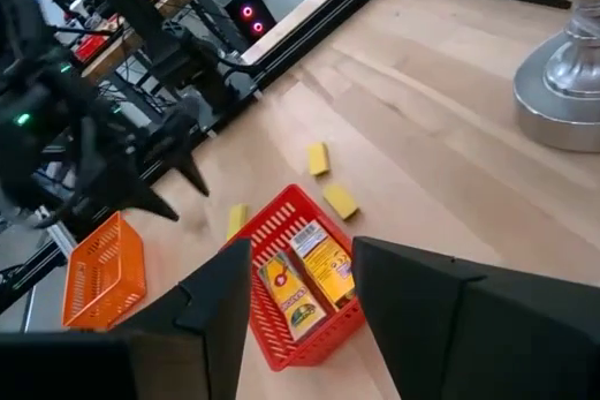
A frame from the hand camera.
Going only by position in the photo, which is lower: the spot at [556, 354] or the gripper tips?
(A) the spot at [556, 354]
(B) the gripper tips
A

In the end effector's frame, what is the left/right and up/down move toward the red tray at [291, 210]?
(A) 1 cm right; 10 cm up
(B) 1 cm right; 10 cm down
B

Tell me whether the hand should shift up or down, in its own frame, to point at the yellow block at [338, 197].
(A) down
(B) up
A

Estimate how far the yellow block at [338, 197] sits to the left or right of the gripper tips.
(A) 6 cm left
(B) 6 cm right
B

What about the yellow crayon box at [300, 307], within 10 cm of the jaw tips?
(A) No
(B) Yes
A

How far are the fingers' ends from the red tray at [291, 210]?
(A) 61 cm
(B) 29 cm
B

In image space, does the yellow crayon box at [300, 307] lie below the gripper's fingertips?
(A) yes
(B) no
A

